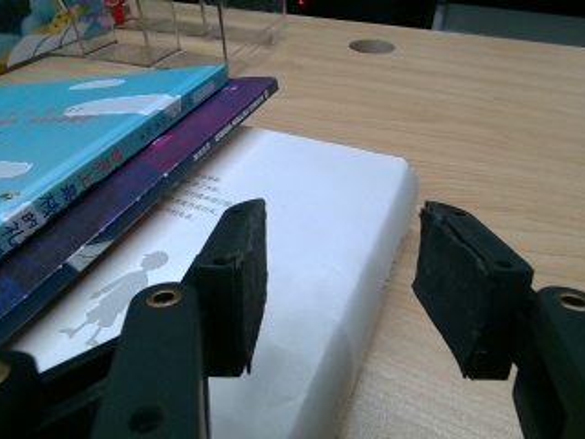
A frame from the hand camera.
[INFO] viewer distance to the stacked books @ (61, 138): 7.0in
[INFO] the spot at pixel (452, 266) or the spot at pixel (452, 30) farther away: The spot at pixel (452, 30)
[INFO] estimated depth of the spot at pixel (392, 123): 11.5in
